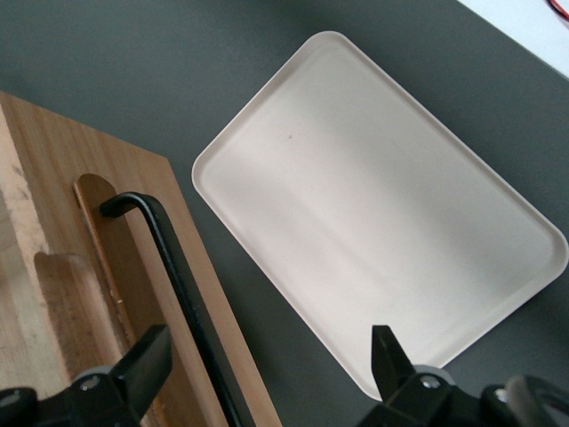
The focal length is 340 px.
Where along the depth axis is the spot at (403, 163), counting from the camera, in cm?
39.8cm

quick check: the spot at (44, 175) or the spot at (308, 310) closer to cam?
The spot at (44, 175)

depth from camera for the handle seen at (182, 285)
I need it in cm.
16.2cm

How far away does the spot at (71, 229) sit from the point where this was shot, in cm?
16.1cm

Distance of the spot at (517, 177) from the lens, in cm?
36.8cm

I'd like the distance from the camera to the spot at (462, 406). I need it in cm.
9.2cm

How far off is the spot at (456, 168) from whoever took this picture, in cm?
38.3cm

